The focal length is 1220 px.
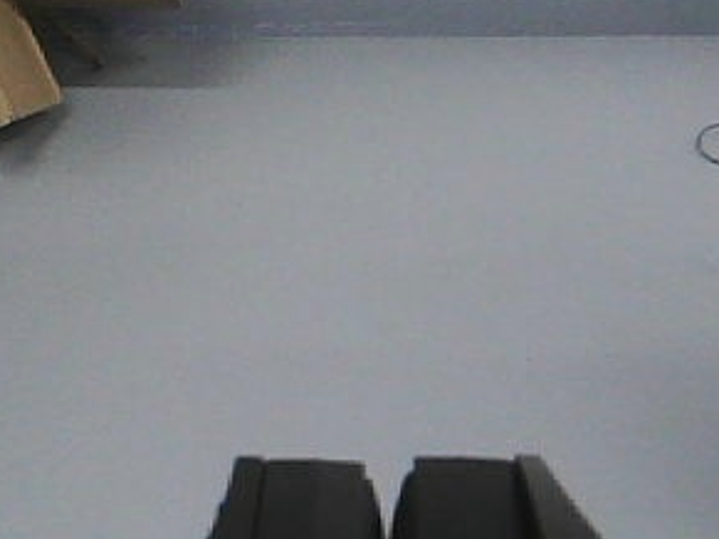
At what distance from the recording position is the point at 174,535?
1.351 m

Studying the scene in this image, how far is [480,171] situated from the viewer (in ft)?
6.601

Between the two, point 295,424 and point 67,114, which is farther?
point 67,114

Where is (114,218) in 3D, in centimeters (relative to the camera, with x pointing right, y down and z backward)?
(-37.4, -7.8, -188.4)

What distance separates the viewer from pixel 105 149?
81.24 inches

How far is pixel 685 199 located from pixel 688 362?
1.381 ft

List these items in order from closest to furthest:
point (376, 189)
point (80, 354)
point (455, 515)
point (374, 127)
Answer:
point (455, 515)
point (80, 354)
point (376, 189)
point (374, 127)

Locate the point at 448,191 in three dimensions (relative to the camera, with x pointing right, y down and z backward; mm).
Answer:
(143, -125, -1960)

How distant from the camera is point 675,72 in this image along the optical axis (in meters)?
2.322

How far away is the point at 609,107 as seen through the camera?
86.85 inches

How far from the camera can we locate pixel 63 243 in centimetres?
182.6

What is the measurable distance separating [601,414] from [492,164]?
62.3cm

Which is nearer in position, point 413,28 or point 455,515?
point 455,515

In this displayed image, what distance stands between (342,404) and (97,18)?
120.9cm

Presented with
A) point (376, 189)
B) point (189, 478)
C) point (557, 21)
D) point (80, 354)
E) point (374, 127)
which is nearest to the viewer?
point (189, 478)

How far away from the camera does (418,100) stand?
2216 mm

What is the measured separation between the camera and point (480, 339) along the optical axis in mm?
1644

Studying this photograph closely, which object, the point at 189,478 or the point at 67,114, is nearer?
the point at 189,478

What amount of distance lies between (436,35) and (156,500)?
133.8cm

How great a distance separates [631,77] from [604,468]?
1070 mm

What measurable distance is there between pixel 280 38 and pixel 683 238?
96.2cm

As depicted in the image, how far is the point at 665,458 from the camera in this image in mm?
1459

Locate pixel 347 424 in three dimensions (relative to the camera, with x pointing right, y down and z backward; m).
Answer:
(-0.015, 0.189, -1.503)
